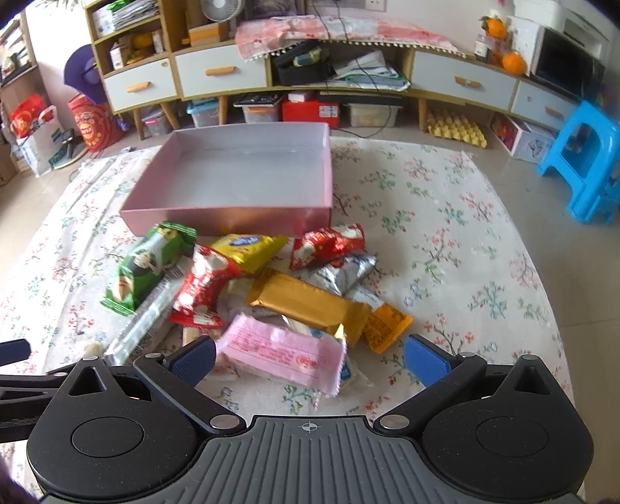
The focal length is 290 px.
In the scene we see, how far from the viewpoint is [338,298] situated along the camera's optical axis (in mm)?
237

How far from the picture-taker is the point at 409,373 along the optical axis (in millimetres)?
228

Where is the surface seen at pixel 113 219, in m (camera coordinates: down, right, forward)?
(-0.071, -0.288, 0.348)

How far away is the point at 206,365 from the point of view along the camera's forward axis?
0.109 meters

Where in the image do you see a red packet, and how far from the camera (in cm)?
(205, 287), 23.6 cm

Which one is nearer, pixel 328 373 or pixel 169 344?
pixel 328 373

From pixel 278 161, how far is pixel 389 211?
7.11 inches

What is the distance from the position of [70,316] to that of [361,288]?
1.122 ft

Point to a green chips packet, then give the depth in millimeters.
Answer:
(147, 268), 247 millimeters

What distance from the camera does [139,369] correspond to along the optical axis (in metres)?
0.074

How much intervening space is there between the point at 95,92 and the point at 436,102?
163.4cm

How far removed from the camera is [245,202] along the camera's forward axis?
13.99 inches

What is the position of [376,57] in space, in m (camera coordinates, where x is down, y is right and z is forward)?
(-0.806, 0.251, 0.875)

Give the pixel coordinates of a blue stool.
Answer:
(581, 163)

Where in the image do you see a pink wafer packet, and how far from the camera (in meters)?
(283, 353), 0.201 meters

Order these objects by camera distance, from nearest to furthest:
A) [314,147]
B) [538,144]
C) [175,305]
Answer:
[175,305]
[314,147]
[538,144]

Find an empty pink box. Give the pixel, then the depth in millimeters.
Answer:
(233,221), 299 millimeters

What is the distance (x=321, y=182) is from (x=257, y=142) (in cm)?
13.4

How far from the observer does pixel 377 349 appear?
23.0 centimetres

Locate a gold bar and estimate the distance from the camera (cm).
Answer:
[306,302], 23.7 cm

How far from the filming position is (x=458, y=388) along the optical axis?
67 mm

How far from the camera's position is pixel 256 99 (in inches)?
40.23

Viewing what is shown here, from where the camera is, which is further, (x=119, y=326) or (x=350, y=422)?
(x=119, y=326)
